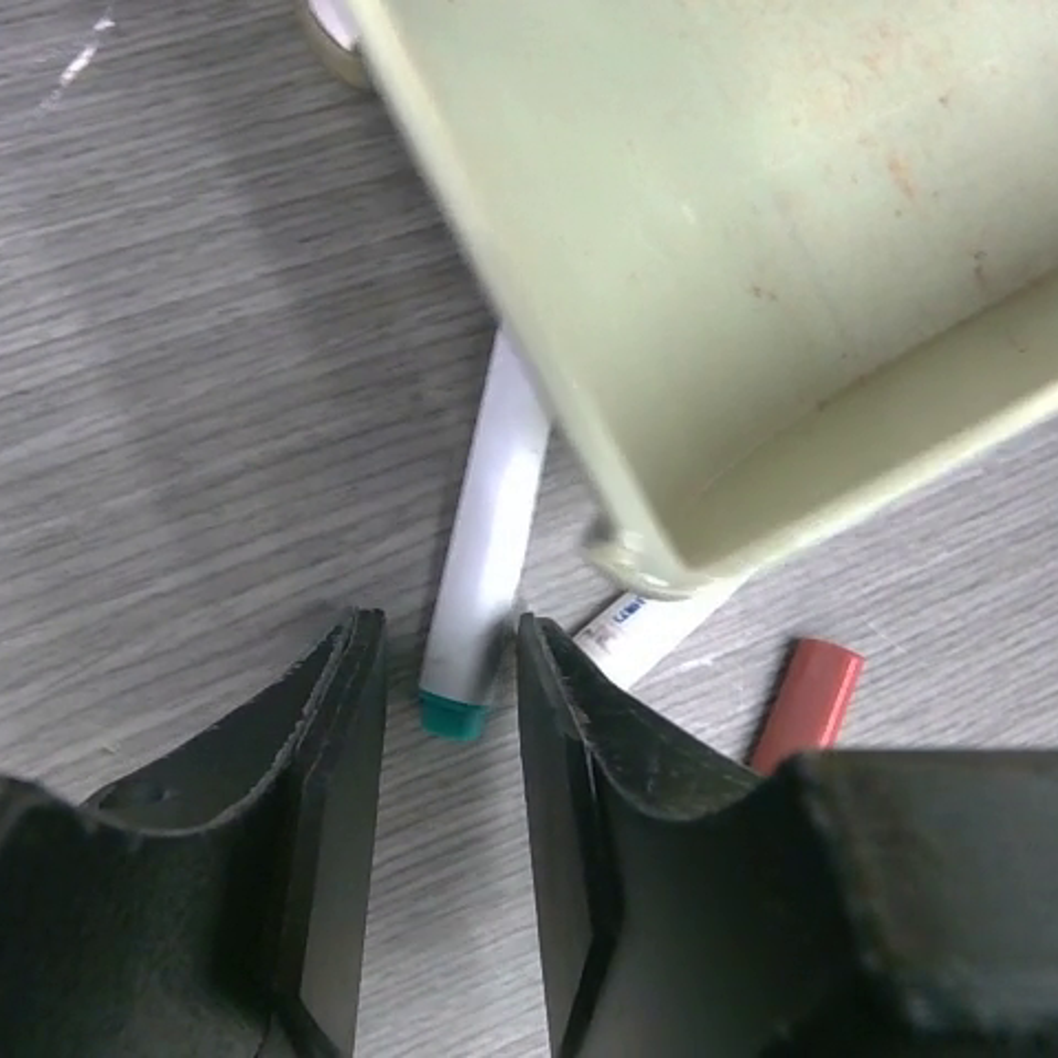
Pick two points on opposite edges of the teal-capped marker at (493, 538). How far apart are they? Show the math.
Physical size ≈ 1.3 cm
Endpoints: (451, 529), (525, 546)
Size in pixels = √((525 − 451)² + (546 − 529)²) = 76 px
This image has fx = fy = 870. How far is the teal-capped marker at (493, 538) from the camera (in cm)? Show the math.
Depth = focal length × physical size ÷ size in pixels = 870 × 1.3 ÷ 76 = 14.9 cm
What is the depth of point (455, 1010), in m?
0.153
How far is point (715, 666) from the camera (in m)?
0.164
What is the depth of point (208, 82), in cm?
15.3
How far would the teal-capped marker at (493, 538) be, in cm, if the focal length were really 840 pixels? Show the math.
Depth = focal length × physical size ÷ size in pixels = 840 × 1.3 ÷ 76 = 14.4 cm
